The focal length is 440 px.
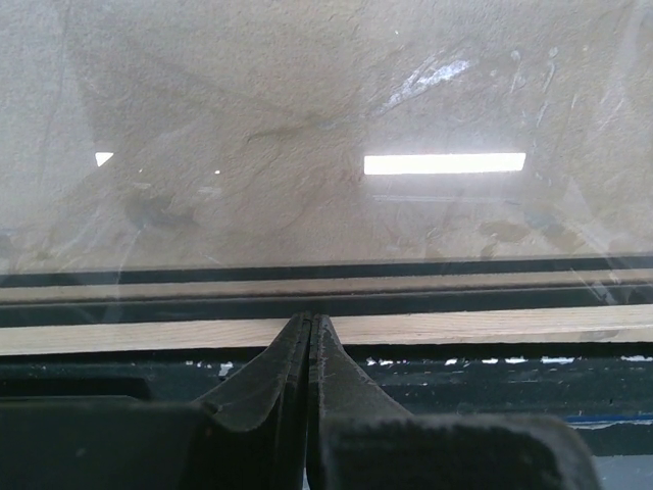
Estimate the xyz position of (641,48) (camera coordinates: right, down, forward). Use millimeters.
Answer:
(85, -53, 115)

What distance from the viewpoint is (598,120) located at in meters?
0.129

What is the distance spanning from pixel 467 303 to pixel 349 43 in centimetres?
9.6

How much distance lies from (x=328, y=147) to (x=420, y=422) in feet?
0.348

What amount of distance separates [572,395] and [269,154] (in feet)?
0.735

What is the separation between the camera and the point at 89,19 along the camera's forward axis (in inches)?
4.11

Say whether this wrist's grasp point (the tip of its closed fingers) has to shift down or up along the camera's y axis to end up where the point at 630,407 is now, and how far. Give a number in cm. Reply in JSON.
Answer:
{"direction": "down", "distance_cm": 7.3}

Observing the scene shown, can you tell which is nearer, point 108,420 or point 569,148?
point 108,420

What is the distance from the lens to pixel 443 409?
0.242m

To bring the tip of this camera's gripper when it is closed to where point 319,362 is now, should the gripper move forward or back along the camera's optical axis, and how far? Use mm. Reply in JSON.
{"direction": "back", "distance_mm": 51}

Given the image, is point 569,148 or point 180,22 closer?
point 180,22

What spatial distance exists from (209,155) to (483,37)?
0.081 meters

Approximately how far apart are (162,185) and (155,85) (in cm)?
3.1

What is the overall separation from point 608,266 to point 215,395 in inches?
6.21

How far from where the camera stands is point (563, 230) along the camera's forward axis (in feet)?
0.512

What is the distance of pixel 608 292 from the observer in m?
0.161

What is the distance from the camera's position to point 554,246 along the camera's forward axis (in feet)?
0.528

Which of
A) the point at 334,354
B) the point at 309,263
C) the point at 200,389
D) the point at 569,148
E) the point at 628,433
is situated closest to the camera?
the point at 334,354

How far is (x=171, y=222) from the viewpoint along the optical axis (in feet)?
0.470

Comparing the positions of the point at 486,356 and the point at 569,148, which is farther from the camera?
the point at 486,356

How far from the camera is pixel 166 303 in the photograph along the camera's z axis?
0.512 ft

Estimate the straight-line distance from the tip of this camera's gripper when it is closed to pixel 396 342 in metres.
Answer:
0.034

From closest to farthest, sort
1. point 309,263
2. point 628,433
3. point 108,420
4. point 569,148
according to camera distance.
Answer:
1. point 108,420
2. point 569,148
3. point 309,263
4. point 628,433

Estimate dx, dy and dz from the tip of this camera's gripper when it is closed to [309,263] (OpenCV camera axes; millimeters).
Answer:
(-1, -19, 11)

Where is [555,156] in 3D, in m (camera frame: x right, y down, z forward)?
(0.072, -0.028, 0.136)

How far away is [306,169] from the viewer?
134 millimetres

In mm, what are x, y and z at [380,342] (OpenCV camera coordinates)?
(20, 36, 159)
